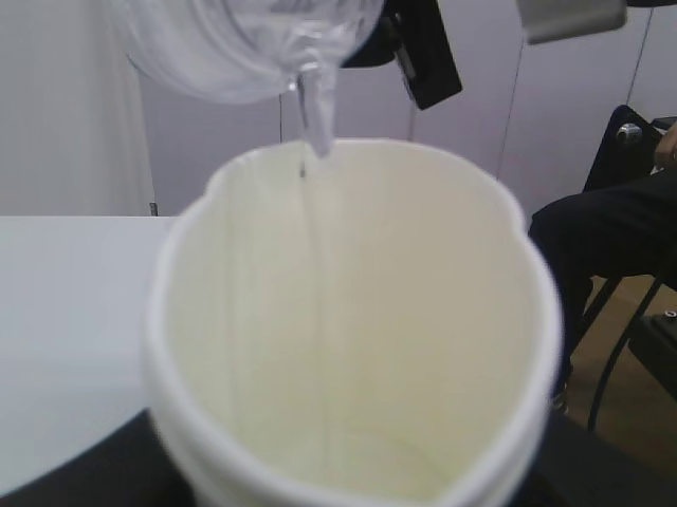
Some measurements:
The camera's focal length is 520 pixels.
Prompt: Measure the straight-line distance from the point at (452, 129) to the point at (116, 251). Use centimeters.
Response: roughly 123.9 cm

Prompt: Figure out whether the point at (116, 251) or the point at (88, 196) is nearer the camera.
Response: Pretty sure it's the point at (116, 251).

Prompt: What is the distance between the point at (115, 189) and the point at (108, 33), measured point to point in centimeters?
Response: Best guess: 33.2 cm.

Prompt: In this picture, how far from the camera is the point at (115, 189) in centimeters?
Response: It's 117.8 cm away.

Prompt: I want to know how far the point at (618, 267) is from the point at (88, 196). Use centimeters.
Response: Around 107.2 cm.

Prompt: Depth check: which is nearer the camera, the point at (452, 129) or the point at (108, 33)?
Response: The nearer one is the point at (108, 33).

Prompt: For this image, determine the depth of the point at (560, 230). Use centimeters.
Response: I'd say 103.0 cm.

